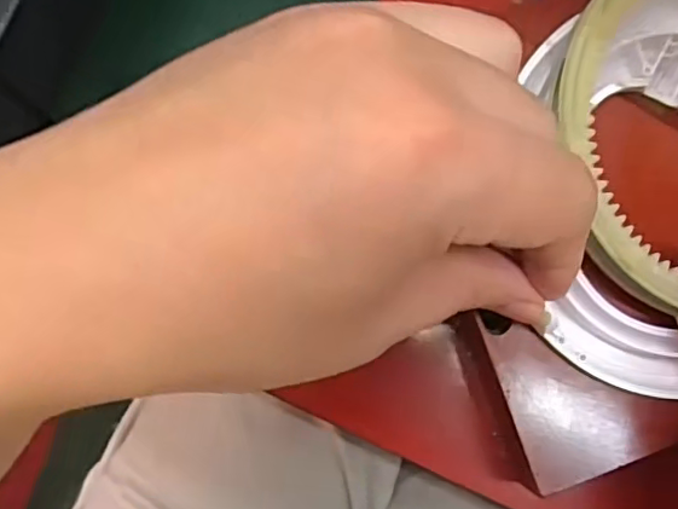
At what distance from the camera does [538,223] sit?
0.494ft

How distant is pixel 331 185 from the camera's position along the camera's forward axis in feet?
0.426

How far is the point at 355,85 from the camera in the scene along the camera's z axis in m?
0.135

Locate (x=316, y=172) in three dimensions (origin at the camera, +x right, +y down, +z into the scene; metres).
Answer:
(-0.003, -0.014, 0.129)

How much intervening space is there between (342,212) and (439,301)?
0.056 m

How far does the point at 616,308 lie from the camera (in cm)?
21.1

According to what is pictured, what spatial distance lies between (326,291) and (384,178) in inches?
0.98

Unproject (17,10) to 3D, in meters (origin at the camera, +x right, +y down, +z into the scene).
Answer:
(-0.095, -0.071, 0.238)

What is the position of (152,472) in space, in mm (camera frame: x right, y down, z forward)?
(-107, 128, 398)

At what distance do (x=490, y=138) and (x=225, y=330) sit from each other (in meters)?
0.065

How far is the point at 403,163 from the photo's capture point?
13.0 cm

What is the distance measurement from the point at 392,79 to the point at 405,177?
19 mm

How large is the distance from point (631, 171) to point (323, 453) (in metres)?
0.242

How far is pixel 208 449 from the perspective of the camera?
15.14 inches

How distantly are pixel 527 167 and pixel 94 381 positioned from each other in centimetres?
9.8

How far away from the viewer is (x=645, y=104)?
0.227 meters

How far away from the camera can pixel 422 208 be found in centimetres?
13.3

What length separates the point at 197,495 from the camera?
0.384 metres
